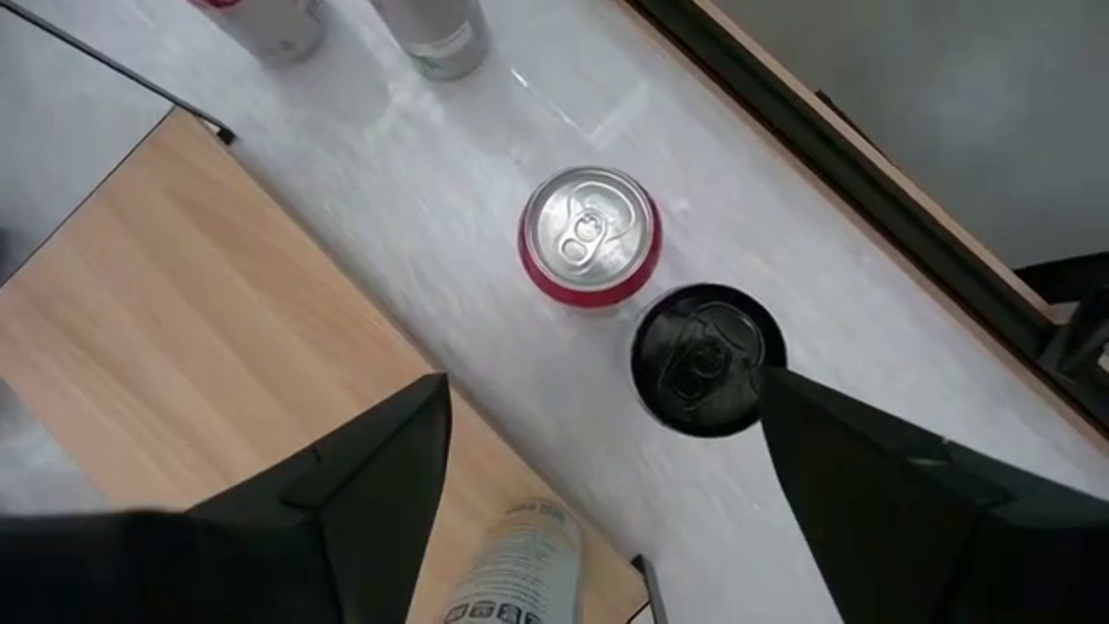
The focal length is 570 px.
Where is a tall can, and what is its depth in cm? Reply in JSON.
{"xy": [437, 26], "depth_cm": 32.0}
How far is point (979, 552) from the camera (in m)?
0.062
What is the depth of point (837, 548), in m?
0.086
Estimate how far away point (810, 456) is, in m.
0.093
